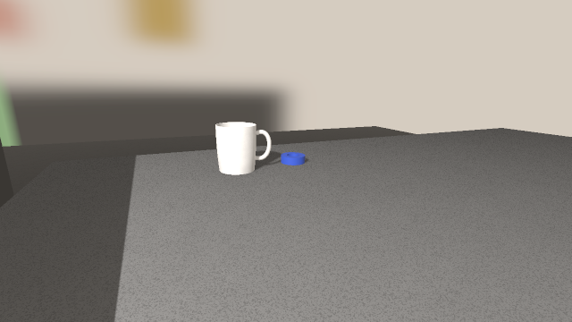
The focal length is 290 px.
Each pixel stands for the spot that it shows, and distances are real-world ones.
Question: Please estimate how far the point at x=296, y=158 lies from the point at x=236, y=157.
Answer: 16.2 centimeters

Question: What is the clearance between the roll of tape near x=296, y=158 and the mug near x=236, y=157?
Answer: 5.2 centimeters

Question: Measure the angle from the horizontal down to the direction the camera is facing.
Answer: 15 deg

